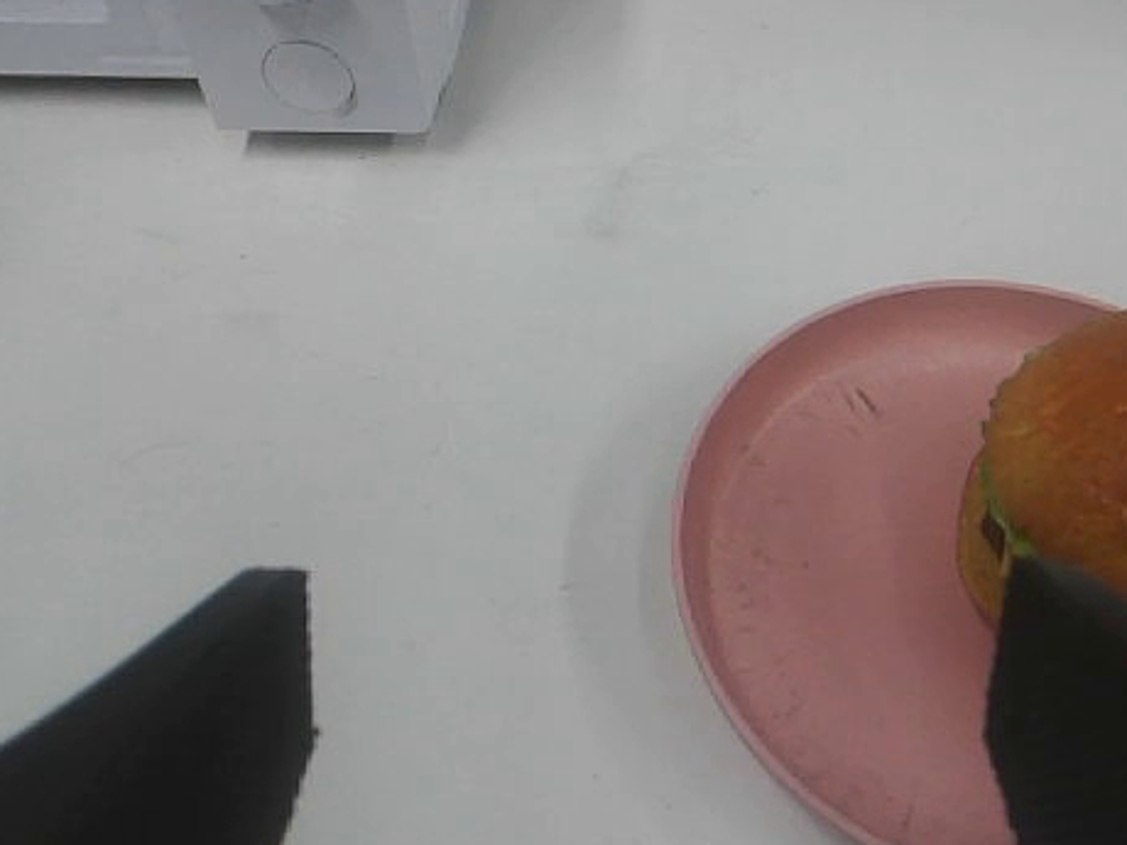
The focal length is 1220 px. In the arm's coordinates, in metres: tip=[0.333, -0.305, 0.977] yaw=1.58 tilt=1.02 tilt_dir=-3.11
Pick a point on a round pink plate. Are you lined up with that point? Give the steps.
Round pink plate: at (824, 557)
Spot straight below the gripper: below the image
Gap right in the image ≈ 0.055 m
Gap up in the image ≈ 0.135 m
Image right, in the arm's axes = (cos(yaw), sin(yaw)) = (cos(1.58), sin(1.58)) = (-0.009, 1.000)
Image up, in the arm's axes = (-sin(yaw), cos(yaw)) = (-1.000, -0.009)
Move = gap right × image right + gap up × image up = 0.055 × (-0.009, 1.000) + 0.135 × (-1.000, -0.009) = (-0.135, 0.054) m
New position = tip + move = (0.333, -0.305) + (-0.135, 0.054) = (0.198, -0.251) m
Distance to move = √((-0.135)² + 0.054²) = 0.145 m
Lined up (within 0.02 m)? 0.145 ≥ 0.02, so no
